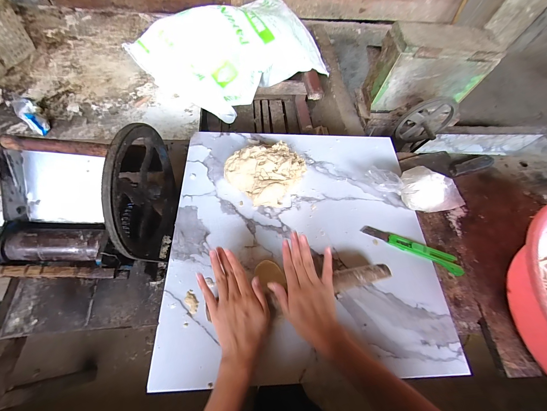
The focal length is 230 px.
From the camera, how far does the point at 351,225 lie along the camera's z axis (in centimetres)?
47.2

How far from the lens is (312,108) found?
3.862 feet

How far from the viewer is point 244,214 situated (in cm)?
46.4

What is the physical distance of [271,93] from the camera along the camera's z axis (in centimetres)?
103.1

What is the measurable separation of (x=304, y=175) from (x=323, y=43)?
0.979 metres

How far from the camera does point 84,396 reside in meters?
0.965

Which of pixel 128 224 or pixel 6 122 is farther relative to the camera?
pixel 6 122

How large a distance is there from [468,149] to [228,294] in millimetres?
2057

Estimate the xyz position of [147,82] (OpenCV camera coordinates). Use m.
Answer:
(-0.496, -0.482, 0.907)

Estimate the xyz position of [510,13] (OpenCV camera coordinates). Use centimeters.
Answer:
(118.1, -95.6, 114.7)

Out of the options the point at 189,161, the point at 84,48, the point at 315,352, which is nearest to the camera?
the point at 315,352

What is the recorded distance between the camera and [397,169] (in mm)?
542

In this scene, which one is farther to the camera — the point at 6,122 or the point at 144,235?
the point at 6,122

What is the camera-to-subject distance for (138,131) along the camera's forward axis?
1.352ft

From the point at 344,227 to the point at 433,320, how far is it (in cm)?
21.6

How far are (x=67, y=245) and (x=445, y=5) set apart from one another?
2022mm

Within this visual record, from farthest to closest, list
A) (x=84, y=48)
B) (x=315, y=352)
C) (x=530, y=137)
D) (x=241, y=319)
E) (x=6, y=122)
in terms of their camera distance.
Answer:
1. (x=530, y=137)
2. (x=84, y=48)
3. (x=6, y=122)
4. (x=315, y=352)
5. (x=241, y=319)

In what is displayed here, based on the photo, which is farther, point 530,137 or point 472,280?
point 530,137

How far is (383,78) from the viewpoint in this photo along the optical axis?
0.784 metres

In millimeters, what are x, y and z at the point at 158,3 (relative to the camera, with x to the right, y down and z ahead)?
(-553, -974, 1111)

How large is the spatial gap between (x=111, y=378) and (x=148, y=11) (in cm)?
173.0

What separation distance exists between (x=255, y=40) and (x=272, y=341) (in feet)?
2.945

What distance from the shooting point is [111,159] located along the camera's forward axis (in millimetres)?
343
